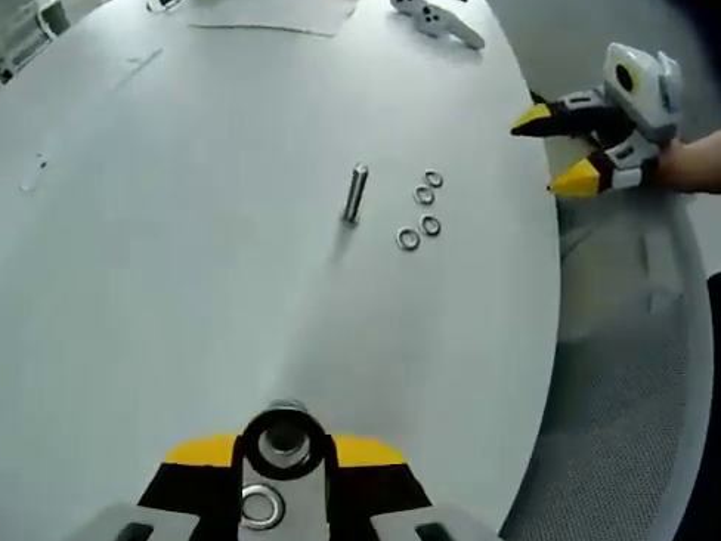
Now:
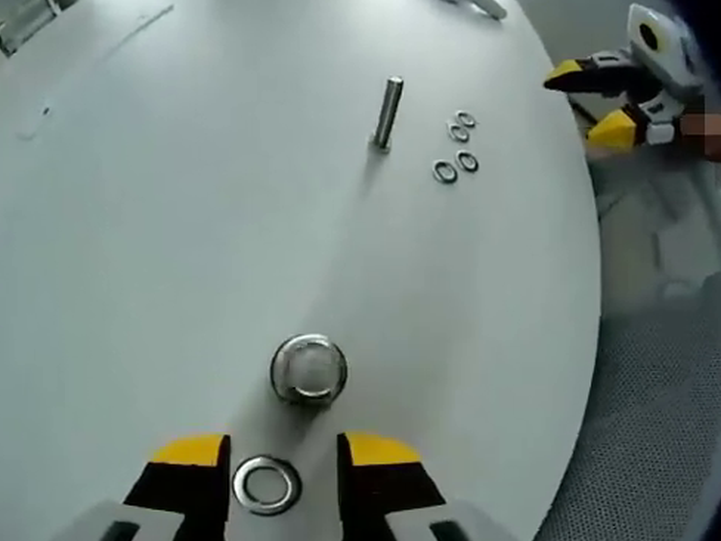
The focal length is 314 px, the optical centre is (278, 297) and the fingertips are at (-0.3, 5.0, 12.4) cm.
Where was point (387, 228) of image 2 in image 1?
[354, 296]
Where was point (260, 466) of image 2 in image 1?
[252, 493]
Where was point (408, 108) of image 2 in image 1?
[377, 172]
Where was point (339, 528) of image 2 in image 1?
[325, 530]
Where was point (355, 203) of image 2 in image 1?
[326, 272]
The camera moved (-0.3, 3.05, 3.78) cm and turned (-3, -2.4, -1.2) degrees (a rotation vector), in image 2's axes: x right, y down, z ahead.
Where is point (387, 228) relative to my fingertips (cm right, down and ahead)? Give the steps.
Match in image 1: (354, 296)
Lens distortion: too large to triangulate
Estimated depth: about 17.5 cm
Right of the camera: about 6.5 cm
Down from the camera: about -4.1 cm
Offset = (right, down, depth) - fingertips = (6.5, -4.1, 17.5) - (-0.3, 5.0, 12.4) = (6.8, -9.1, 5.1) cm
Between the fingers? no
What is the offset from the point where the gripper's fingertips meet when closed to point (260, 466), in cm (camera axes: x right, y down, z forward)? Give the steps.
Match in image 1: (252, 493)
Lens distortion: too large to triangulate
Estimated depth: about 14.7 cm
Right of the camera: about -0.9 cm
Down from the camera: about 8.8 cm
Offset = (right, down, depth) - fingertips = (-0.9, 8.8, 14.7) - (-0.3, 5.0, 12.4) = (-0.6, 3.8, 2.3) cm
Between the fingers? no
